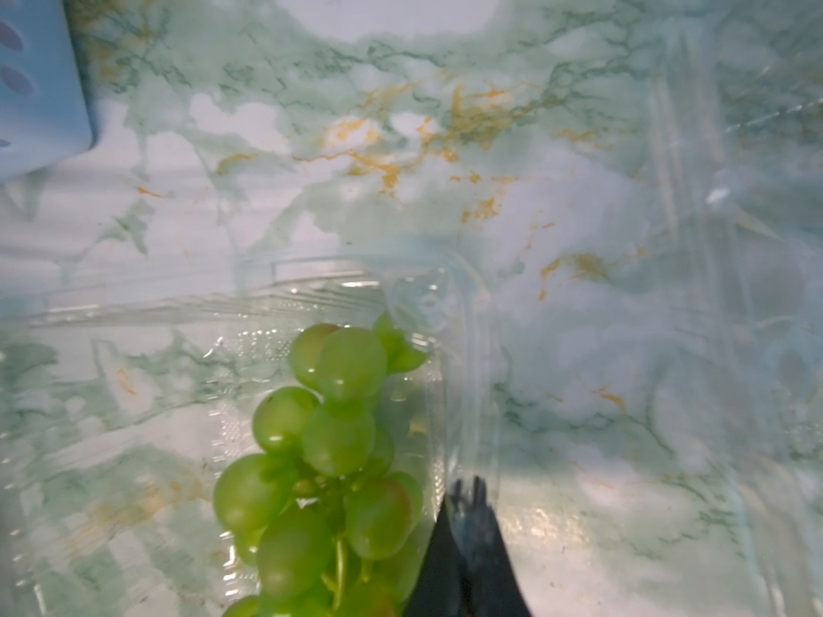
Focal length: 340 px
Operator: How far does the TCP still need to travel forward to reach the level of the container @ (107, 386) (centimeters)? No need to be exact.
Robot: 5
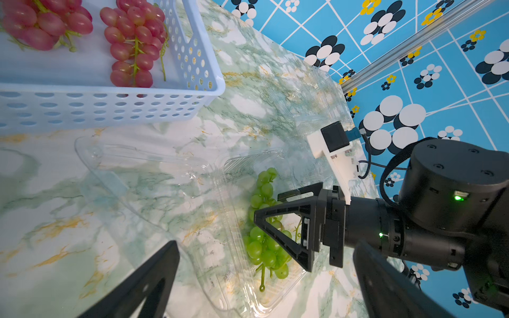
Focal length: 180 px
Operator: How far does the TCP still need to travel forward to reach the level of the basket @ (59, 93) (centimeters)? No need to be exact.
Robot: 7
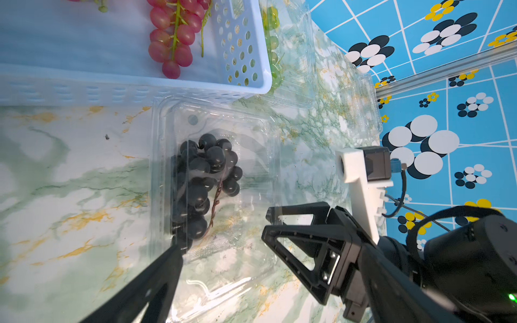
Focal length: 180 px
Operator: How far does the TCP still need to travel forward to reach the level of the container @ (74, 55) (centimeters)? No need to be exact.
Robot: 11
